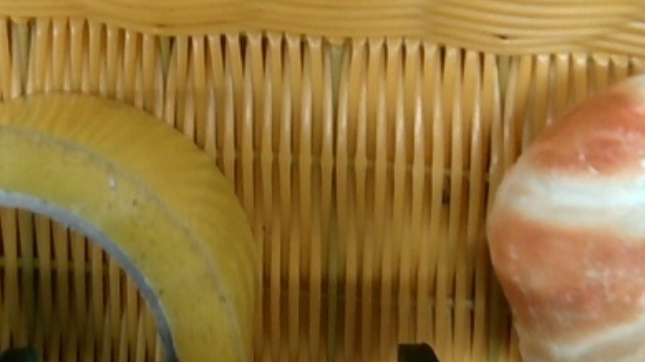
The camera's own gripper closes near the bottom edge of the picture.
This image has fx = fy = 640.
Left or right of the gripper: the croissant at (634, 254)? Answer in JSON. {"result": "right"}
